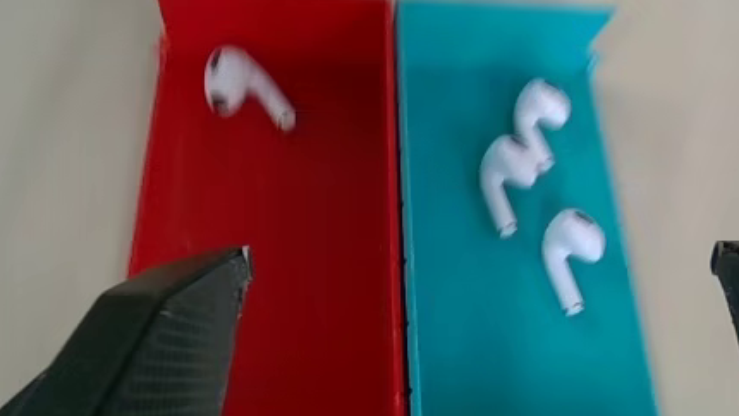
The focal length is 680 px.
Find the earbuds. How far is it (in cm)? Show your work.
Location: (246, 83)
Edges: (227, 116), (269, 74)
Span in the image = sqrt((269 - 227)^2 + (116 - 74)^2) = 59 px
Real span ≈ 2.0 cm
Depth = focal length * real span / span in the image = 680 * 2.0 / 59 = 23.1 cm
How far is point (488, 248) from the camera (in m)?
0.22
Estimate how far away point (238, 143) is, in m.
0.23
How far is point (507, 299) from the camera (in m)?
0.21
